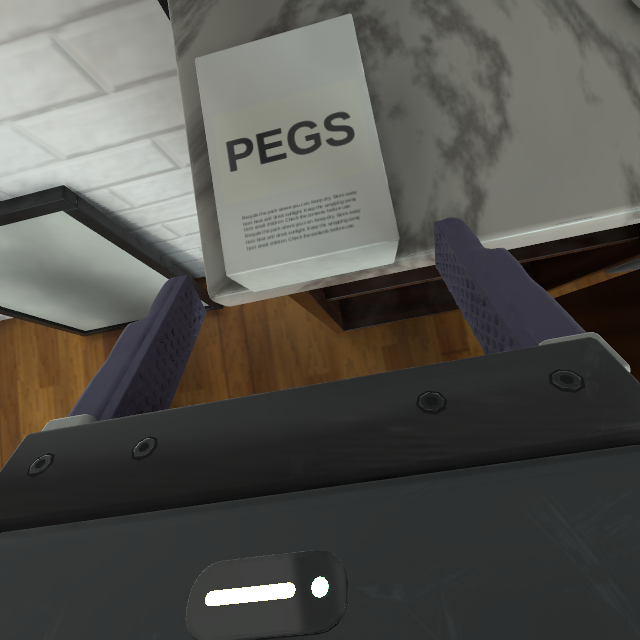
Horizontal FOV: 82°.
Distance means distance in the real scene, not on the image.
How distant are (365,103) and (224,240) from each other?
0.079 m

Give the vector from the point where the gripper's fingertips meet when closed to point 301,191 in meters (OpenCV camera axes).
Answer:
(-0.004, -0.031, -0.005)

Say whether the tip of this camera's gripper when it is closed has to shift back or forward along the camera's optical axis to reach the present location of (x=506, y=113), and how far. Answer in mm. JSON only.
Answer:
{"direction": "forward", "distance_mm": 22}

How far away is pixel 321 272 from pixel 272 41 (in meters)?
0.100

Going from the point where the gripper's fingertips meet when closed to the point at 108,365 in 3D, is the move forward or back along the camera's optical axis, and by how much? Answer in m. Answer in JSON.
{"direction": "back", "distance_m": 0.041}

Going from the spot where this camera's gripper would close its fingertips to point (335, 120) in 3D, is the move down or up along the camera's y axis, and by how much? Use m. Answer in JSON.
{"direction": "up", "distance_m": 0.060}

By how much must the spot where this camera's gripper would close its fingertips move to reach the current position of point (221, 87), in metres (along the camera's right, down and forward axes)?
(-0.039, -0.079, 0.005)

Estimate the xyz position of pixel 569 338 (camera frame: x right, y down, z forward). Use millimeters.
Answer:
(53, 4, 78)

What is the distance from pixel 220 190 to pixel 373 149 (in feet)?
0.210

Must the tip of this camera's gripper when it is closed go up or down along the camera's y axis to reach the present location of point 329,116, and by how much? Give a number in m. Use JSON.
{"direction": "up", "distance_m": 0.062}

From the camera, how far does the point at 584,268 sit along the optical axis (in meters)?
0.590

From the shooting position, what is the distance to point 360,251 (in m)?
0.145

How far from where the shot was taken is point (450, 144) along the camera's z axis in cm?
17.6

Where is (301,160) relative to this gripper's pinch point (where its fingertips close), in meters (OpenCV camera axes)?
(-0.004, -0.044, -0.004)

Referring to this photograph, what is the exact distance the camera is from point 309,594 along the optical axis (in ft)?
0.135

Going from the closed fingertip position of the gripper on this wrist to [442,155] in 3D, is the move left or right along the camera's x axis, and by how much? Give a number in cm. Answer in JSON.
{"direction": "right", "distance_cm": 6.2}

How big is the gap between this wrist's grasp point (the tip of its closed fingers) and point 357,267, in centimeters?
2.7

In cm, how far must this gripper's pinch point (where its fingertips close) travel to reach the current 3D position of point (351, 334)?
75.2

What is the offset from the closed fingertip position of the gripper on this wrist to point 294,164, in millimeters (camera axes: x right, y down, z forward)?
(-7, -42, -3)

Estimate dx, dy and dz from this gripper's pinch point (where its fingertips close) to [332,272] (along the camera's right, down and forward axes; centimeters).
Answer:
(0.9, -0.1, 1.8)
